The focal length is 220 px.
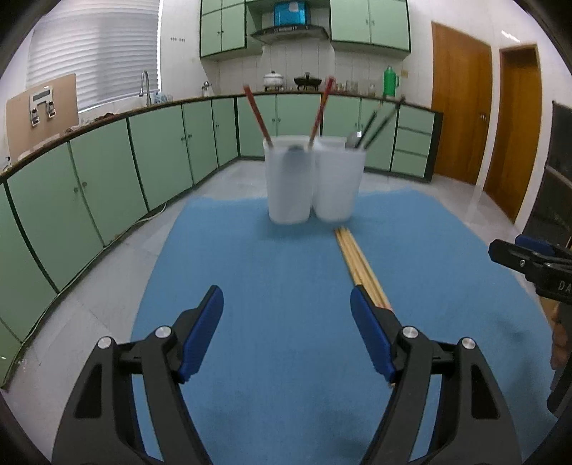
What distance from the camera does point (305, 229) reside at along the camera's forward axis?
0.324 metres

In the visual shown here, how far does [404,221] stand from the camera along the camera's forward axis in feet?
1.118

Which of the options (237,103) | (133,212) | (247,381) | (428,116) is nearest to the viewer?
(247,381)

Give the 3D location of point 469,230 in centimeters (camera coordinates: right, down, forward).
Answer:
(35.8, -0.7, 32.3)

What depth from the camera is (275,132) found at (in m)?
2.118

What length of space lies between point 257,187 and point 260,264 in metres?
1.519

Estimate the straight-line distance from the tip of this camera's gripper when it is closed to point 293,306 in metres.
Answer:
0.090

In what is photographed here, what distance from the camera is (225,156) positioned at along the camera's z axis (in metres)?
2.120

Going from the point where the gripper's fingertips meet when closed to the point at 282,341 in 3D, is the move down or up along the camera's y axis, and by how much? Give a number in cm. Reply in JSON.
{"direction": "down", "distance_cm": 6.0}

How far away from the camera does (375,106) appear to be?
5.407 feet

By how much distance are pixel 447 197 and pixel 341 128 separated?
1.208m

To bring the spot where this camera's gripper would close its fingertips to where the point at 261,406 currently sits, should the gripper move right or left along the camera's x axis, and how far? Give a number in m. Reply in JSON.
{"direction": "left", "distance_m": 0.020}

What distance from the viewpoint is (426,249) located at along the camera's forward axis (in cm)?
28.0

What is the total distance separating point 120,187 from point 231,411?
1.395 m

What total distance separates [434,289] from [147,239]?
1.392 metres

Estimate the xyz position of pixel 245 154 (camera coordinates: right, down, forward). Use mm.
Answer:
(-476, -906, 2367)

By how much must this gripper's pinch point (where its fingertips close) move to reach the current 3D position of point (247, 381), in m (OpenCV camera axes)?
(-0.032, 0.084, 0.016)

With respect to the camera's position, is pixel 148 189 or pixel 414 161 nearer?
pixel 148 189

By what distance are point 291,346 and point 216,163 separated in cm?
206.9

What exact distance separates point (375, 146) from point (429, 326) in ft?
6.732

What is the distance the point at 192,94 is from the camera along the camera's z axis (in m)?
1.981

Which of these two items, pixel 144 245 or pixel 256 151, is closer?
pixel 144 245

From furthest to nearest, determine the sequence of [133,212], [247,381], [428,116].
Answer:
[428,116], [133,212], [247,381]

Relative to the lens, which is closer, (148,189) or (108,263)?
(108,263)

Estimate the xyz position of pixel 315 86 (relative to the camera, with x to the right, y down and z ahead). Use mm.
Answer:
(290, -1549, 1926)

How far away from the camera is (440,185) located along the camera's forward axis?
75.55 inches

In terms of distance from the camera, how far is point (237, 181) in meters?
1.843
